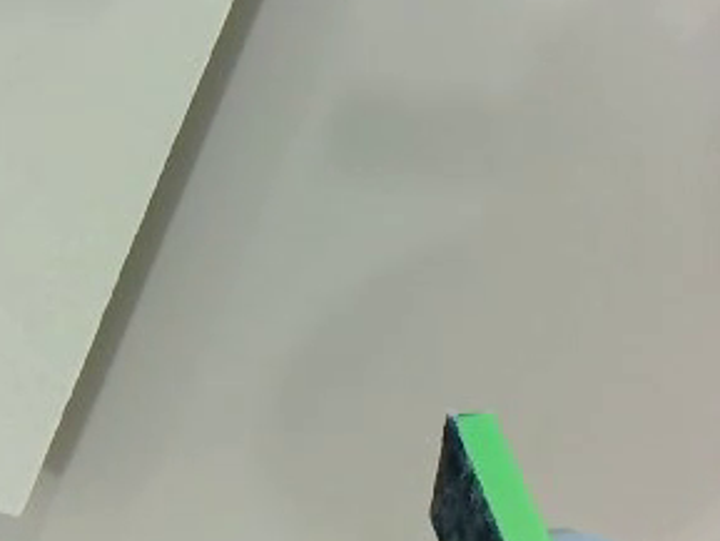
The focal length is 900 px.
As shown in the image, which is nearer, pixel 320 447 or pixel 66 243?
pixel 66 243

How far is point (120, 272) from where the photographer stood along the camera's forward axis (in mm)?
379

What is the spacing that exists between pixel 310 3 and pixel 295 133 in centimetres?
5.9

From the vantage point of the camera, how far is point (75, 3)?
31.0cm

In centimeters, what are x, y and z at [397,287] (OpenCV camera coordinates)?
(1.7, 0.8, 40.0)

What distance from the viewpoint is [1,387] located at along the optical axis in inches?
12.87

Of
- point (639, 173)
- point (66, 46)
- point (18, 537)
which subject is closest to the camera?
point (66, 46)

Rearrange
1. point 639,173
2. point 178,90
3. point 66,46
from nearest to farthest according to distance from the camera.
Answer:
1. point 66,46
2. point 178,90
3. point 639,173

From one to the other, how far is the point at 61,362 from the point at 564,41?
0.878ft

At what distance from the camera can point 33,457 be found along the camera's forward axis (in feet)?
1.123

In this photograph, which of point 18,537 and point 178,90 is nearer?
point 178,90

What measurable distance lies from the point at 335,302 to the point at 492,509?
0.917ft

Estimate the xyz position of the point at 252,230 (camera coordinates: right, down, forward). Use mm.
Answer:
(-46, -17, 388)

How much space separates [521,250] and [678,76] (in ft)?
0.395

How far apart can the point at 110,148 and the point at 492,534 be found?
0.256 m

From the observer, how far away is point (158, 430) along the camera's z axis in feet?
1.263

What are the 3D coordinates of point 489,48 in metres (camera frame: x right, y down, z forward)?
(0.061, -0.101, 0.403)

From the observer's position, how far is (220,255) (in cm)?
38.6

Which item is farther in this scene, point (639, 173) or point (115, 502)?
point (639, 173)

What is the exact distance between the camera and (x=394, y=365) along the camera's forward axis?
402 millimetres

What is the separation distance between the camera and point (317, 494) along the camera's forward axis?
1.309 feet

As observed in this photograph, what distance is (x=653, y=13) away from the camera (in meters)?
0.418

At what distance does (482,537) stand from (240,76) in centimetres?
29.8
